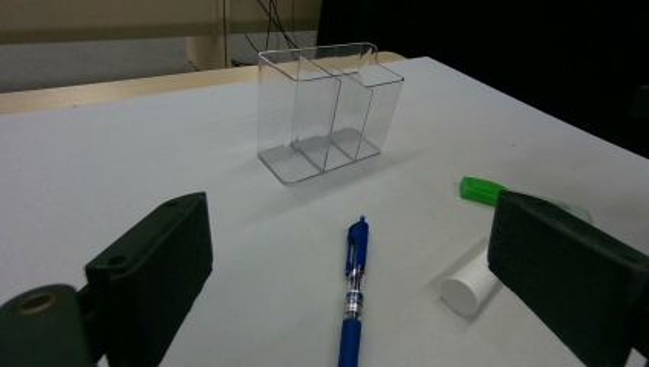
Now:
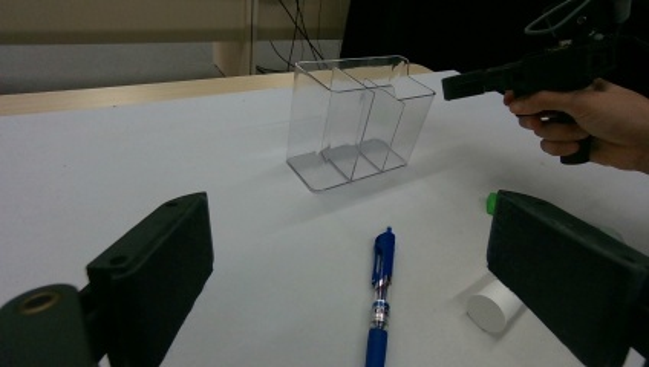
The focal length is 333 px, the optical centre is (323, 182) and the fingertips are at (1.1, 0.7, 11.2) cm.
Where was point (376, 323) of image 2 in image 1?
[349, 313]
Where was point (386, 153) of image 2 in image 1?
[358, 142]
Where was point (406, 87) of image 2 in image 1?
[374, 74]
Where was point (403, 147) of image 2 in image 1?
[375, 135]
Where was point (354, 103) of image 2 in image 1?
[321, 92]
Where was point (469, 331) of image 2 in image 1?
[443, 315]
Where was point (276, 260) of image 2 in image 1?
[248, 256]
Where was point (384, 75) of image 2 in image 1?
[353, 64]
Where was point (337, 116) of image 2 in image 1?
[305, 107]
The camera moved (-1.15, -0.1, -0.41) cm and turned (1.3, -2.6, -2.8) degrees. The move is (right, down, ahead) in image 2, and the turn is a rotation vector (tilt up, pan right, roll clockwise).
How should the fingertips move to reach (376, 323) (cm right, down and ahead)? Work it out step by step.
Same point in image 1: (349, 313)
Lens distortion: small
Without the rotation = (349, 313) rotated by (-1.3, 2.6, 2.8) degrees = (358, 324)
Shift in x = 358 − 376 = -18 px
Pixels from centre = 358 − 323 = 35 px
Depth = (focal length × move right − pixels from centre × move ahead) ÷ shift = (333 × (-1.15) − 35 × (-0.41)) ÷ (-18) = (-382.95 − (-14.35)) ÷ (-18) = -368.6 ÷ (-18) = 20.5 cm
Right of the camera = (x − centre x) × depth ÷ focal length = (376 − 323) × 20.5 ÷ 333 = 3.3 cm
Down from the camera = (y − centre y) × depth ÷ focal length = (323 − 182) × 20.5 ÷ 333 = 8.7 cm
From the fingertips = (right, down, depth) − fingertips = (3.3, 8.7, 20.5) − (1.1, 0.7, 11.2) = (2.2, 8.0, 9.3) cm
Between the fingers? no
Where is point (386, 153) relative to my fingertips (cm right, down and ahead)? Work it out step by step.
Same point in image 1: (358, 142)
Lens distortion: small
Without the rotation = (358, 142) rotated by (-1.3, 2.6, 2.8) degrees = (375, 152)
Shift in x = 375 − 386 = -11 px
Pixels from centre = 375 − 323 = 52 px
Depth = (focal length × move right − pixels from centre × move ahead) ÷ shift = (333 × (-1.15) − 52 × (-0.41)) ÷ (-11) = (-382.95 − (-21.32)) ÷ (-11) = -361.63 ÷ (-11) = 32.9 cm
Right of the camera = (x − centre x) × depth ÷ focal length = (386 − 323) × 32.9 ÷ 333 = 6.2 cm
Down from the camera = (y − centre y) × depth ÷ focal length = (153 − 182) × 32.9 ÷ 333 = -2.9 cm
From the fingertips = (right, down, depth) − fingertips = (6.2, -2.9, 32.9) − (1.1, 0.7, 11.2) = (5.1, -3.6, 21.7) cm
Between the fingers? no
